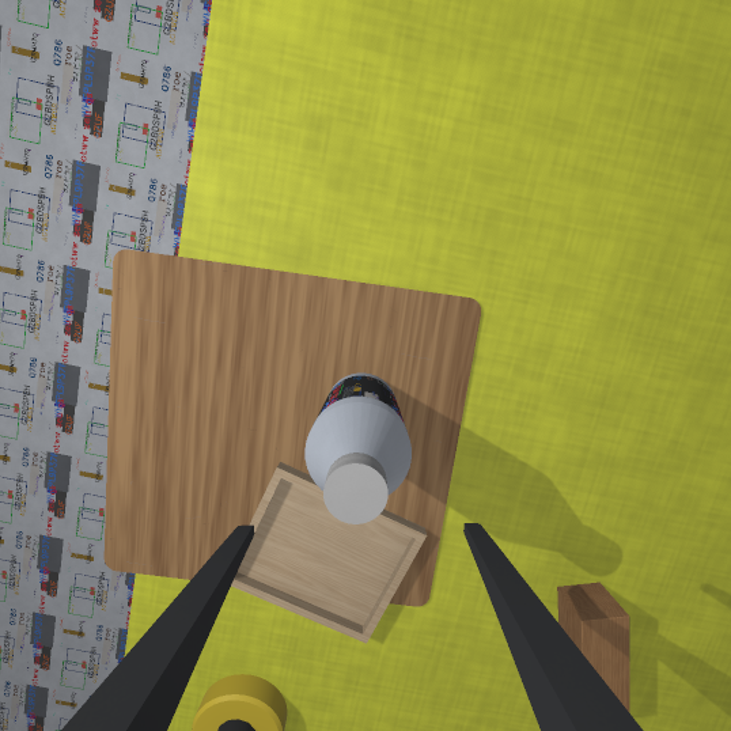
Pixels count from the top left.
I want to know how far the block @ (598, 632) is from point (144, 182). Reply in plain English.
Between the block @ (598, 632) and point (144, 182), the distance is 53.5 in.
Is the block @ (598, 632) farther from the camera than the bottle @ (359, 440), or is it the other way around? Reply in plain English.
Measured from the camera, the farther of the block @ (598, 632) and the bottle @ (359, 440) is the block.
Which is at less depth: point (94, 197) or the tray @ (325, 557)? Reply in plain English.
In the comparison between point (94, 197) and the tray @ (325, 557), the closer to the camera is the tray @ (325, 557).
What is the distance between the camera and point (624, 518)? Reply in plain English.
From the lens, point (624, 518) is about 13.1 in away.
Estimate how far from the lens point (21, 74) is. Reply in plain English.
Point (21, 74) has a depth from the camera of 39.6 in.
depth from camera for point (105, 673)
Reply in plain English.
The estimated depth of point (105, 673) from the camera is 49.8 in.
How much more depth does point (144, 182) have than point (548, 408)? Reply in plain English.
The camera's distance to point (144, 182) is greater than its distance to point (548, 408) by 28.5 in.
